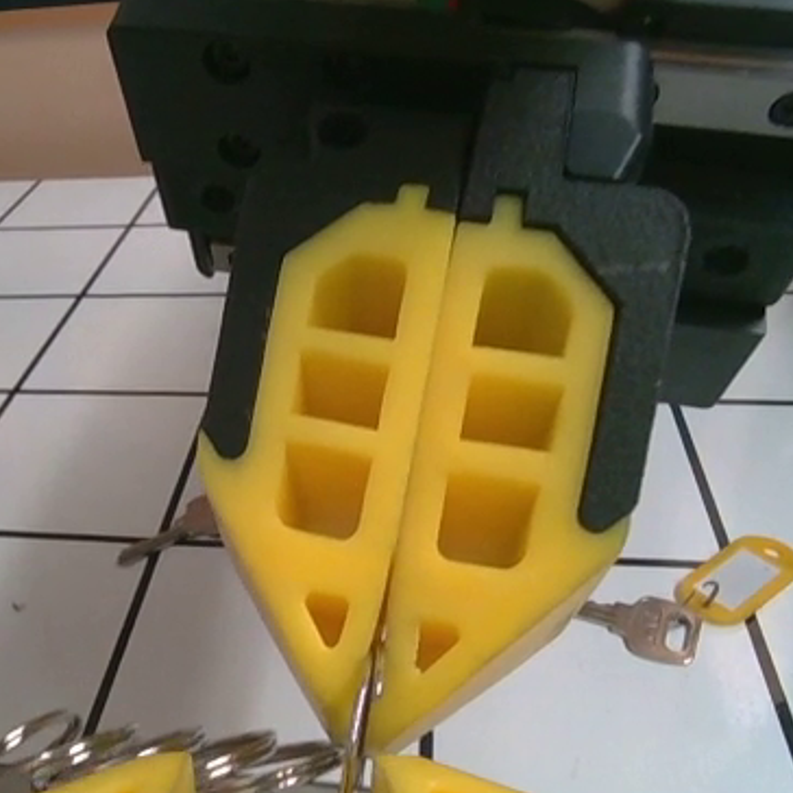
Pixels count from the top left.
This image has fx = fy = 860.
The yellow-tagged key located at [757, 565] — how wide is it in reality?
A: 0.036 metres B: 0.022 metres
B
Say the depth of the yellow-tagged key located at [757, 565].
A: 0.286 metres B: 0.192 metres
A
